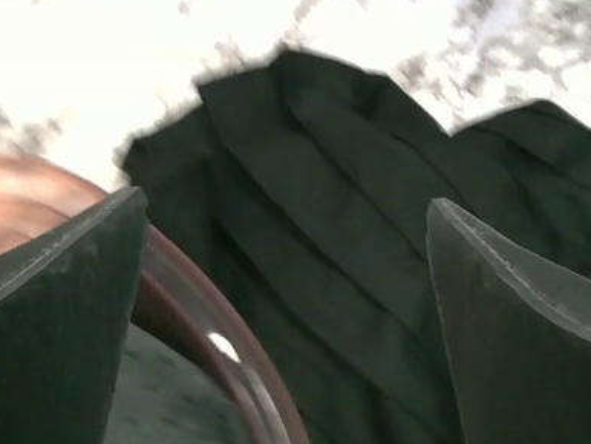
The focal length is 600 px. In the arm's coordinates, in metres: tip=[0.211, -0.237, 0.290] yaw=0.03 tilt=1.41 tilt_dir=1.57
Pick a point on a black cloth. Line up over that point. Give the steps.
Black cloth: at (294, 184)
Where the gripper would land: (233, 355)
Error right in the image: about 0.042 m
Error up in the image: about 0.135 m
Image right, in the arm's axes = (cos(yaw), sin(yaw)) = (cos(0.03), sin(0.03)) = (1.000, 0.030)
Image up, in the arm's axes = (-sin(yaw), cos(yaw)) = (-0.030, 1.000)
Move = error right * image right + error up * image up = 0.042 * (1.000, 0.030) + 0.135 * (-0.030, 1.000) = (0.038, 0.136) m
New position = tip + move = (0.211, -0.237) + (0.038, 0.136) = (0.249, -0.101) m
Distance to move = sqrt(0.038^2 + 0.136^2) = 0.141 m
Lined up before the move (within 0.02 m)? 0.141 >= 0.02, so no
